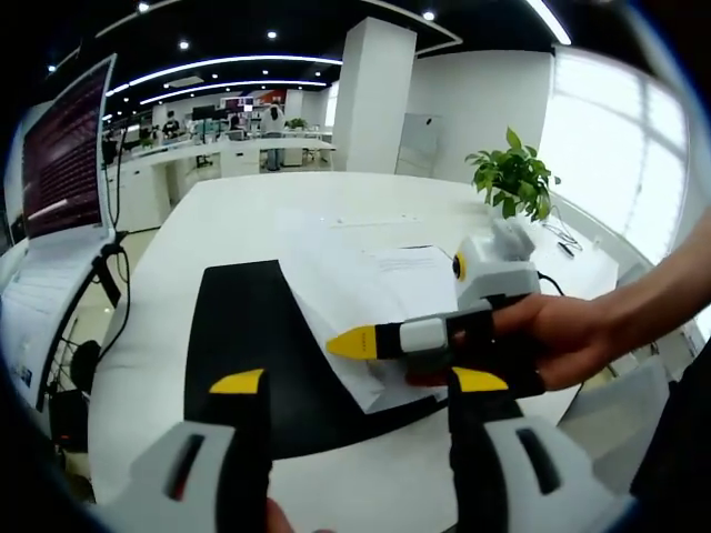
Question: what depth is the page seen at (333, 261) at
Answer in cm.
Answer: Maybe 40.4 centimeters.

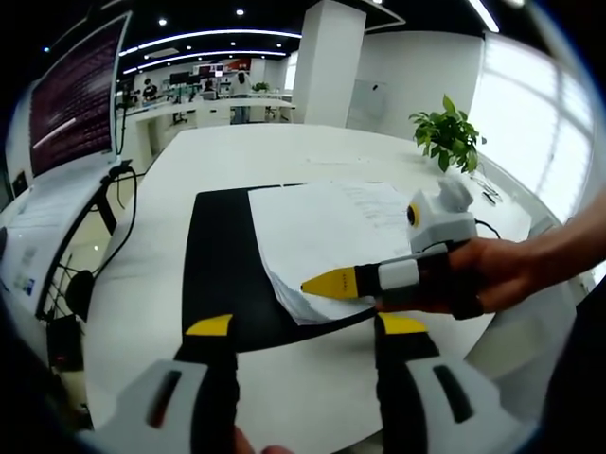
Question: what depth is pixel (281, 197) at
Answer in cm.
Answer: Maybe 39.1 centimeters.

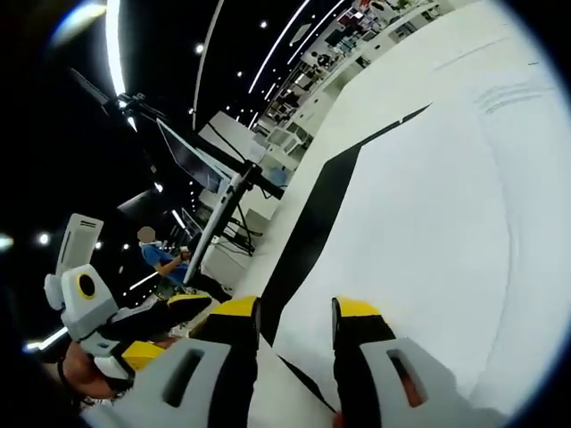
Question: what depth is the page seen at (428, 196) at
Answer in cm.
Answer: Maybe 11.7 centimeters.

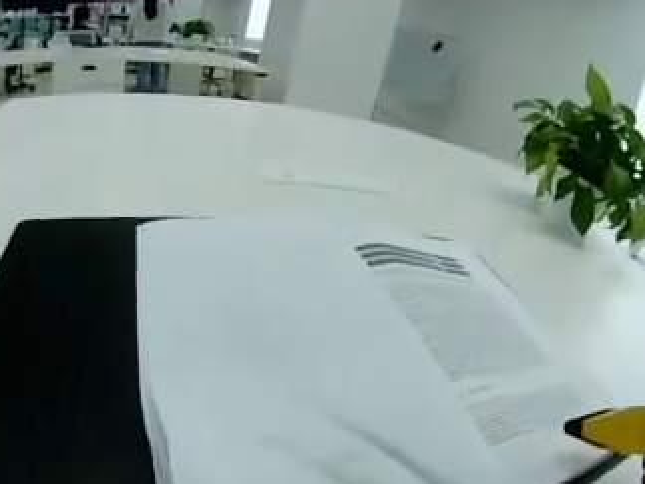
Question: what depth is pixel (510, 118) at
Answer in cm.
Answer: Maybe 267.3 centimeters.

